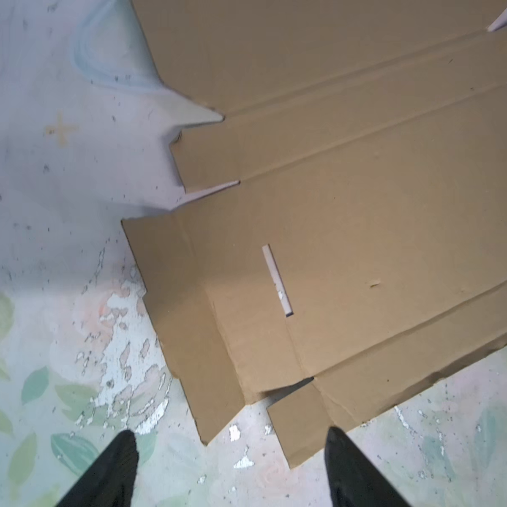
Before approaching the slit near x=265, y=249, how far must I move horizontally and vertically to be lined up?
3.4 centimeters right, 0.2 centimeters up
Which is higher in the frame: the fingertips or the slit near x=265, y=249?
the slit near x=265, y=249
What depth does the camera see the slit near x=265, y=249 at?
23.3 centimeters
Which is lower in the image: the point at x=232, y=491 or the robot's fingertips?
the point at x=232, y=491
